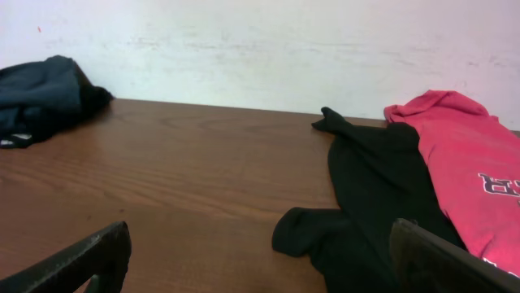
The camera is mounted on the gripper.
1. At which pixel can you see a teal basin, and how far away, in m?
Teal basin not visible.
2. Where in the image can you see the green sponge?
No green sponge in this image.
